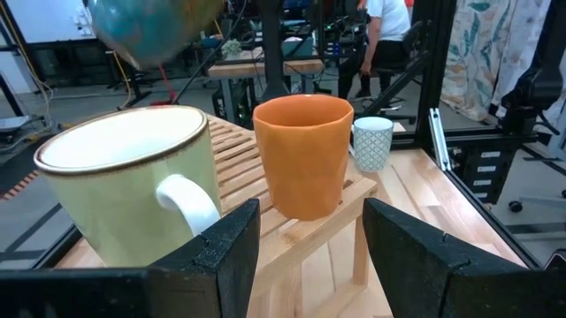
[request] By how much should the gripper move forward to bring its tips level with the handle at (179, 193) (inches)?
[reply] 1.1in.
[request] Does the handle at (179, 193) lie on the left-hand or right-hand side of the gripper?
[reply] Left.
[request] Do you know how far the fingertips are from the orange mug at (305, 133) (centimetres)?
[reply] 11.7cm.
